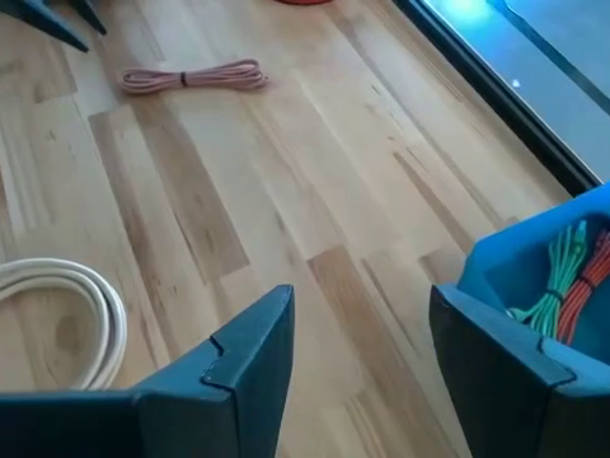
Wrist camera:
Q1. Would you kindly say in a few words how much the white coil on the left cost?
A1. The photo can't show its price.

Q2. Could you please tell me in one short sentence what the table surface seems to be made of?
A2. The surface seems to be made of wood.

Q3. Check whether the distance from the camera to pixel (36,140) is below 0.21 m.
A3. No.

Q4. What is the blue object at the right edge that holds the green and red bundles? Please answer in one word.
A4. Bin

Q5. How much distance separates the camera from the blue bin @ (590,275), in metres? Tell me briefly.
A5. Approximately 0.336 m.

Q6. Find the distance between pixel (361,215) and the blue bin @ (590,275). Answer in metres. Tell me briefly.
A6. Estimated: 0.205 m.

